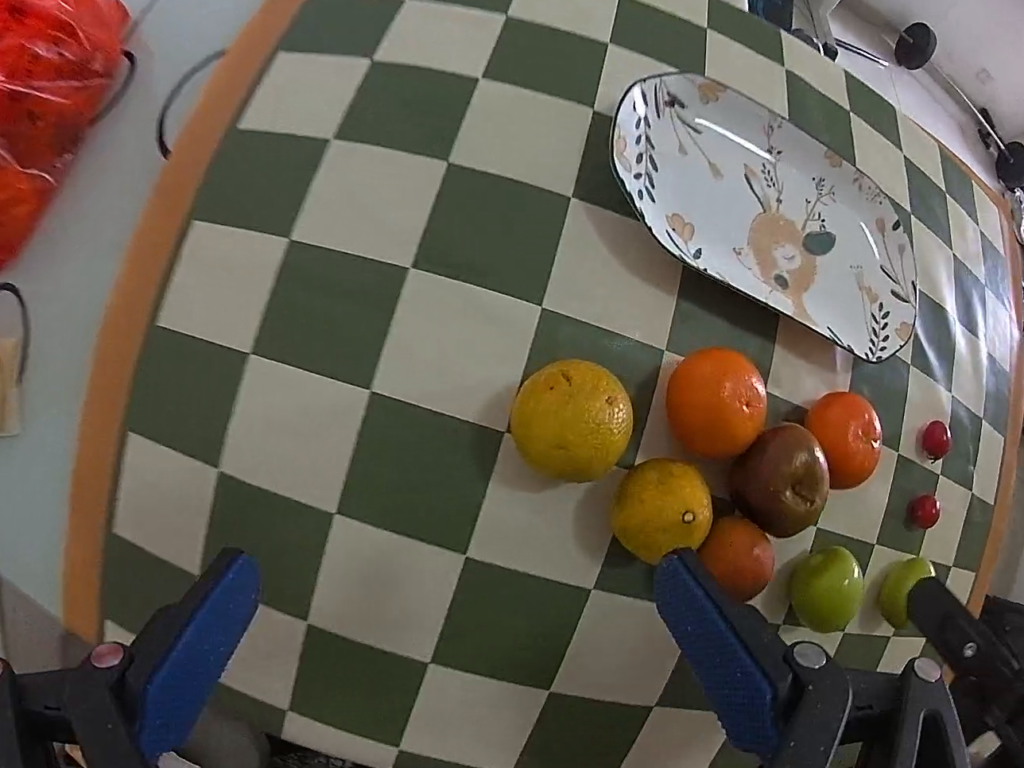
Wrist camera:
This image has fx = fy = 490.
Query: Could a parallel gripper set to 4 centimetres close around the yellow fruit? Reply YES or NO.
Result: NO
